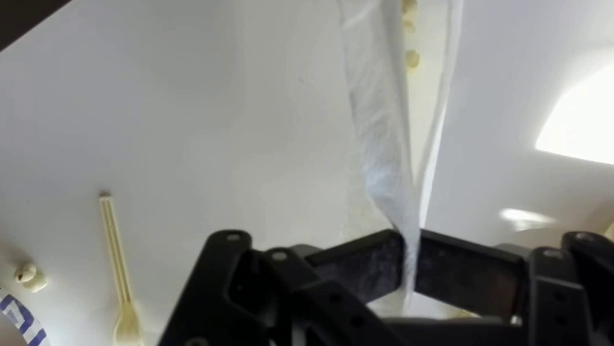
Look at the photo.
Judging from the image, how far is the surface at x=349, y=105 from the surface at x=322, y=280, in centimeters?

19.1 cm

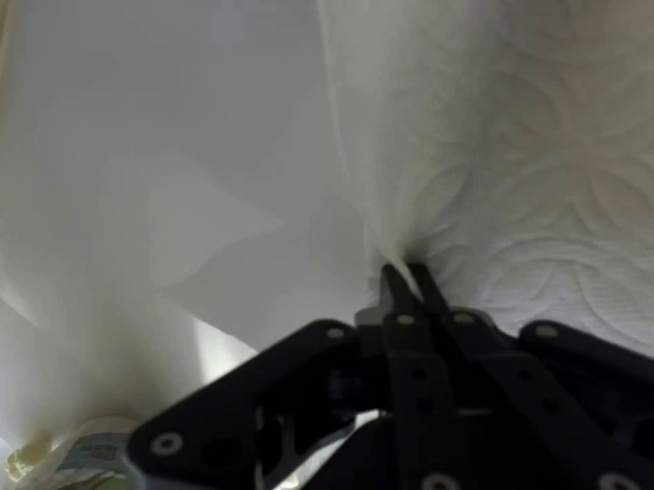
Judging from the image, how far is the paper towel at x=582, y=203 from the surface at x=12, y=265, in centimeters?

21.1 cm

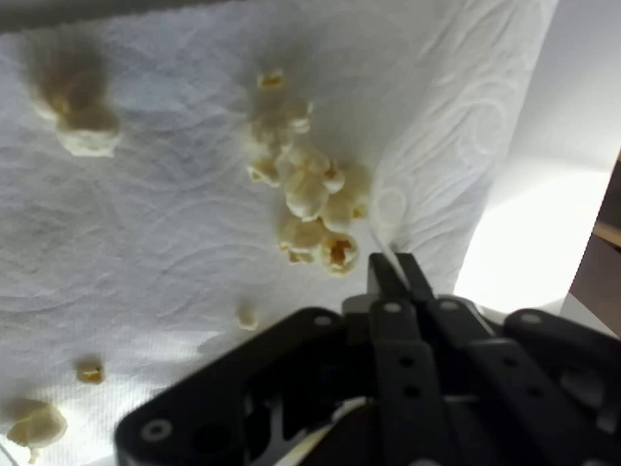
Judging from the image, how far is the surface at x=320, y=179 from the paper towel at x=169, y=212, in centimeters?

5.1 cm

